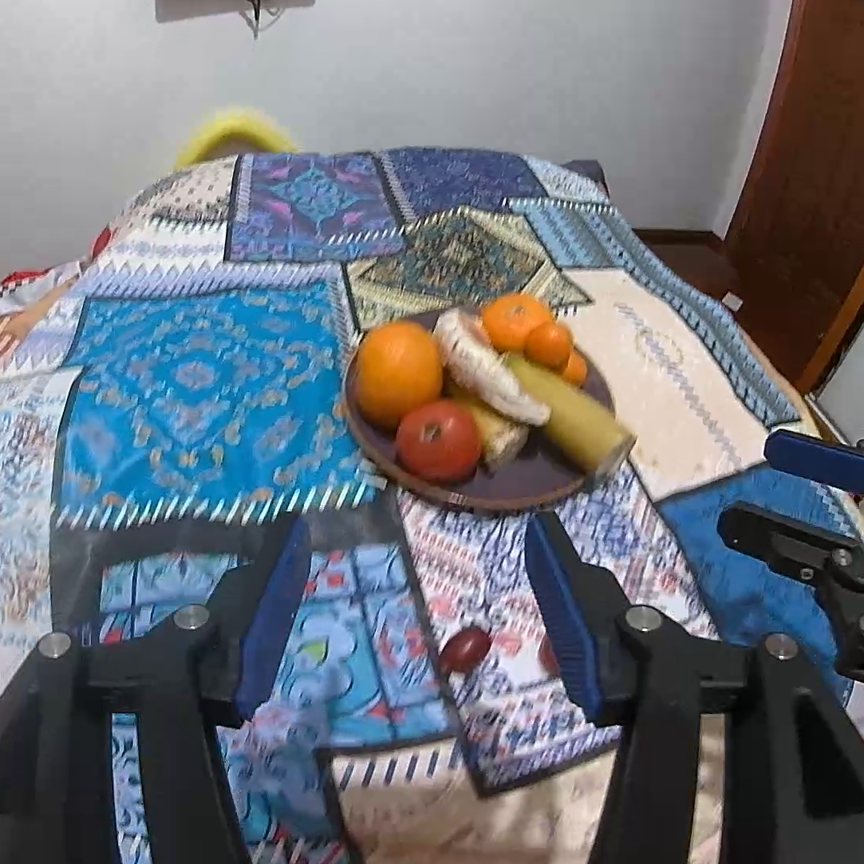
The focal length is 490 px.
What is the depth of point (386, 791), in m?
0.165
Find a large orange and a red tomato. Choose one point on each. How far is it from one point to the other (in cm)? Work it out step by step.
Large orange: at (399, 360), depth ≈ 29.3 cm
Red tomato: at (439, 447), depth ≈ 27.2 cm
Offset in the image plane ≈ 5.4 cm
Depth offset = 29.3 - 27.2 = 2.1 cm
Total distance = sqrt(offset in the image plane^2 + depth offset^2) = sqrt(5.4^2 + 2.1^2) = 5.8 cm
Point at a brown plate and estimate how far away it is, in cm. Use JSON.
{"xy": [540, 475], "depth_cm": 30.9}
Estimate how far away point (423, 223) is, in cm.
54.6
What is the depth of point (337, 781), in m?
0.166
